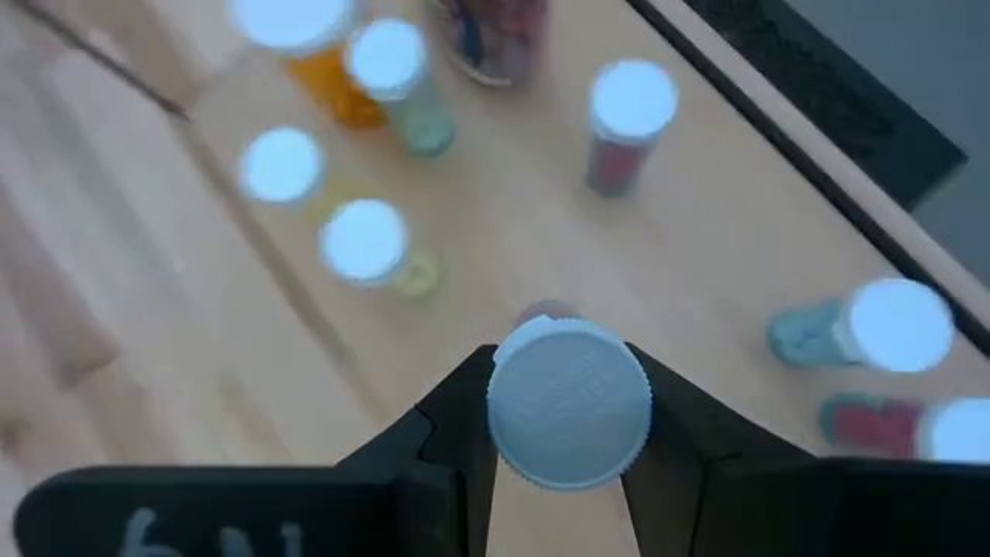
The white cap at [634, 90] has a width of 26 millimetres.
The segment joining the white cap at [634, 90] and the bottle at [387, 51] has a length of 82 millimetres.
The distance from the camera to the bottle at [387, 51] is 165 millimetres.
